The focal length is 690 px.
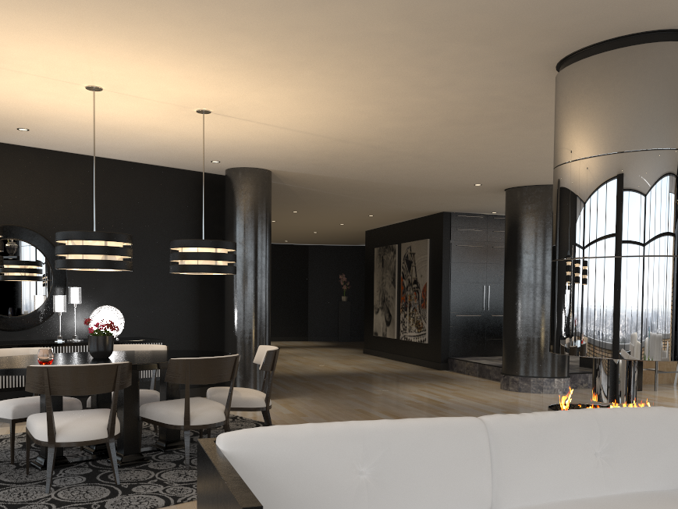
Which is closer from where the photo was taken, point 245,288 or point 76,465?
point 76,465

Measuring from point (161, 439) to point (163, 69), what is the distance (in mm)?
2779

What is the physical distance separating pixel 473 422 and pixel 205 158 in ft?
19.2

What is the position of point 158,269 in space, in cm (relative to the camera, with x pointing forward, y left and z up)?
(804, 209, -18)

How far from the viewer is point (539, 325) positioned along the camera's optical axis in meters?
8.99

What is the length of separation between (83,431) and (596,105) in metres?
3.69

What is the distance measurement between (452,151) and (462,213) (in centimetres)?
501

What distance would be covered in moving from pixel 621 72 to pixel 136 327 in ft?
18.8

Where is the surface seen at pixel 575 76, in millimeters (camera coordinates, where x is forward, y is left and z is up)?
(4285, -1430, 1066)

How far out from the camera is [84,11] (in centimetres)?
383

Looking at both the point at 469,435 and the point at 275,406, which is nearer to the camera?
the point at 469,435

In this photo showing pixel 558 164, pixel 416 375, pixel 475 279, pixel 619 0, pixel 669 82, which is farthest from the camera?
pixel 475 279

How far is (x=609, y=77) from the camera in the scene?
13.4 feet

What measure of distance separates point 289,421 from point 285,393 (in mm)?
1958

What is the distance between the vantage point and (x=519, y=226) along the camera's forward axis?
9226 mm

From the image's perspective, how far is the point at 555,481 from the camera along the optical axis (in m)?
2.46

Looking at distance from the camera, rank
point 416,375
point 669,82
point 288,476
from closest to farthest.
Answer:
point 288,476 < point 669,82 < point 416,375

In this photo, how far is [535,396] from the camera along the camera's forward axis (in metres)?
8.68

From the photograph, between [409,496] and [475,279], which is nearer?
[409,496]

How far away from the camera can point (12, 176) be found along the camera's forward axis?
7.05 m

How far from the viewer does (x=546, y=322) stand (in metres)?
8.97

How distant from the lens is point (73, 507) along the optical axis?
12.6 ft

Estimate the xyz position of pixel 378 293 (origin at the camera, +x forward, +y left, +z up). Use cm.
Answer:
(1449, -84, -83)
